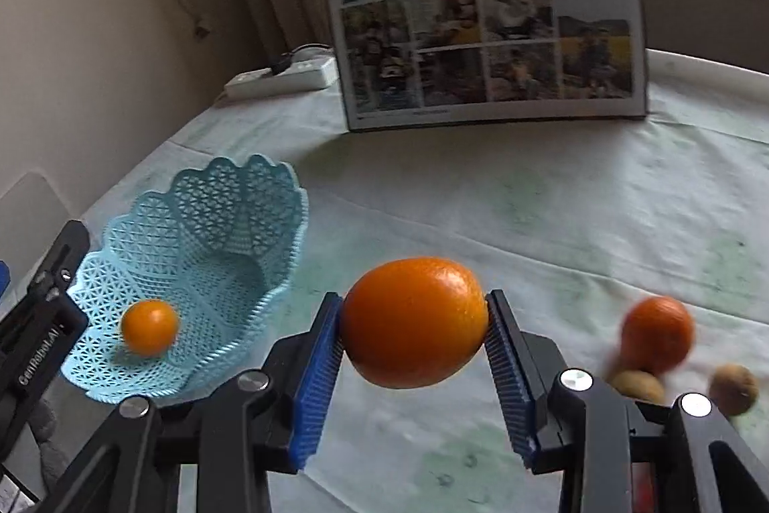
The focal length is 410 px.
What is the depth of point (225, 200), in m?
0.318
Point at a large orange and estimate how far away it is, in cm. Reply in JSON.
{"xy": [412, 318], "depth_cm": 9.9}
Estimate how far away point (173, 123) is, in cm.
79.8
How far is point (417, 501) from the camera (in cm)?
14.8
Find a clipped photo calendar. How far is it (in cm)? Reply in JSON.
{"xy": [535, 40], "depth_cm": 33.2}
